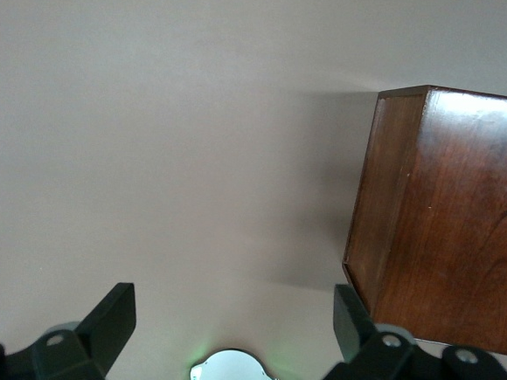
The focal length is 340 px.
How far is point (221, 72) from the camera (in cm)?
62.7
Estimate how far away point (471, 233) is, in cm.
44.0
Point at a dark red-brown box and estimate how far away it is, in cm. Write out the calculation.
Location: (446, 241)
Edge pixels: (432, 340), (470, 91)
Span in pixels = √((470 − 432)² + (340 − 91)²) = 252 px
Physical span ≈ 34.0 cm
Distance = focal length × physical span ÷ span in pixels = 340 × 34.0 ÷ 252 = 45.9 cm
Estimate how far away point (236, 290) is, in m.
0.709
